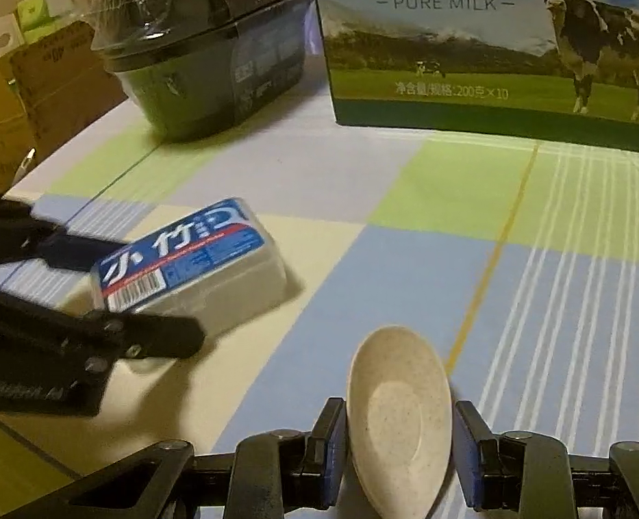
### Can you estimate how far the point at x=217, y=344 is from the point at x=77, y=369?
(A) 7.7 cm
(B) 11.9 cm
A

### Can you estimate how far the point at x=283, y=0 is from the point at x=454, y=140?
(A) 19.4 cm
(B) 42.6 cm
A

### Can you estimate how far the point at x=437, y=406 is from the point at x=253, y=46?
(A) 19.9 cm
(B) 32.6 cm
B

